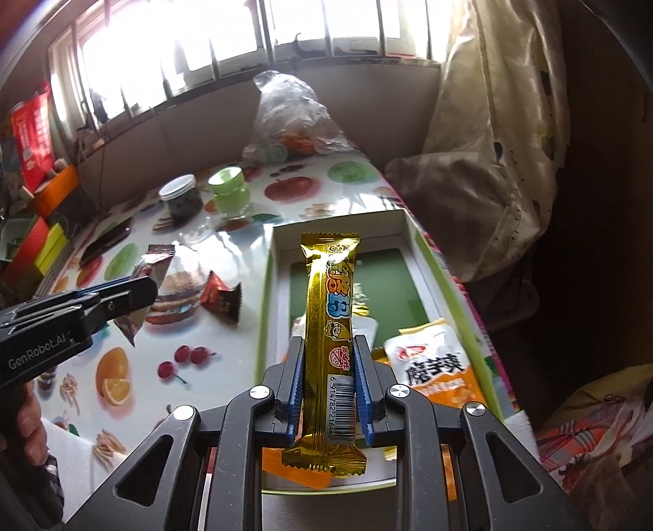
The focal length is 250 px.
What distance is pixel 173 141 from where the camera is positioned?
49.4 centimetres

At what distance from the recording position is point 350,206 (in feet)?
1.09

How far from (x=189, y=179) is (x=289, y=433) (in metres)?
0.42

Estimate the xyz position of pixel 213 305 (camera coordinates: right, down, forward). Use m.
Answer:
(-0.111, 0.027, 0.230)

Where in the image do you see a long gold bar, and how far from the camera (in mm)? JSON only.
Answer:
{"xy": [331, 327], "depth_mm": 111}

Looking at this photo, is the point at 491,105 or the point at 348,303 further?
the point at 491,105

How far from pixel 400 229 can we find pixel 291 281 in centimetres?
13.5

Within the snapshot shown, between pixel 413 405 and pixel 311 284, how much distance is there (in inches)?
2.98

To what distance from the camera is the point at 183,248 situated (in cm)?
31.9

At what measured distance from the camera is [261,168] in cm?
47.7

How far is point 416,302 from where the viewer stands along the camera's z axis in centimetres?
21.1

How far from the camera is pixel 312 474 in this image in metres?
0.10

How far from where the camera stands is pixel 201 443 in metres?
0.06

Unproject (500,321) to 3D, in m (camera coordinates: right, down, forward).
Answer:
(0.463, 0.114, 0.542)

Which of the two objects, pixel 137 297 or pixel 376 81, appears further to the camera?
pixel 376 81

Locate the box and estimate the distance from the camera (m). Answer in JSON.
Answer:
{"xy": [268, 294], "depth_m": 0.209}

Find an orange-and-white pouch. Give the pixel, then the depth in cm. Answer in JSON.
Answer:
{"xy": [439, 369], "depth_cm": 13.8}

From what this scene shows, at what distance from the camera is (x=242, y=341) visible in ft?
0.69

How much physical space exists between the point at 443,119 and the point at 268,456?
71.6 cm

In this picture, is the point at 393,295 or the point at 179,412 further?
the point at 393,295
